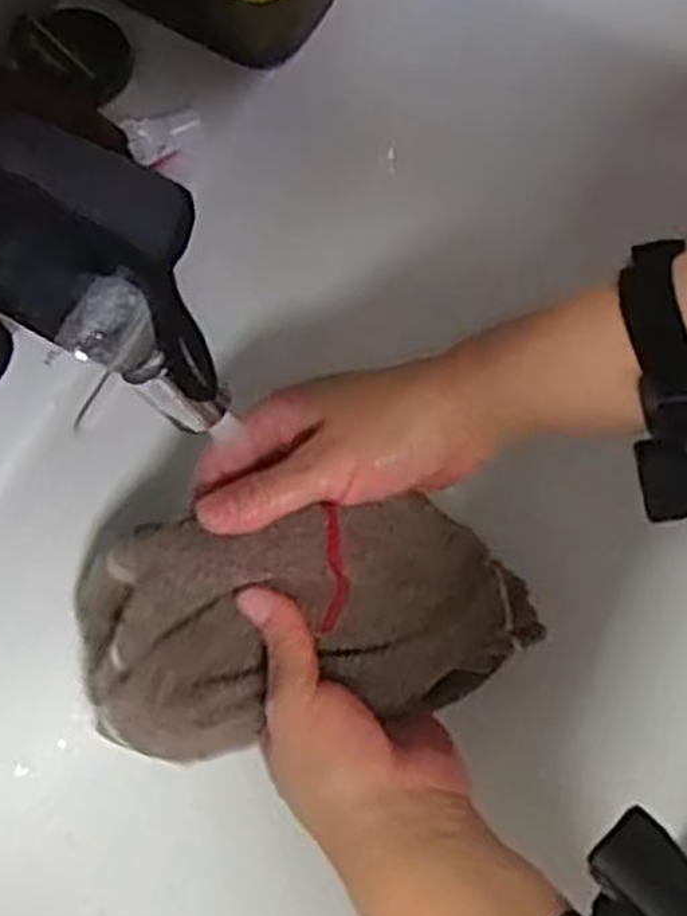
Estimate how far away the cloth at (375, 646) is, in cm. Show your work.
Opposite edges: (84, 680), (527, 586)
True size ≈ 20.8 cm
Size in pixels = √((527 − 84)² + (680 − 586)²) = 453 px
Focal length ≈ 990 px
Depth = focal length × true size / size in pixels = 990 × 20.8 / 453 = 45.5 cm
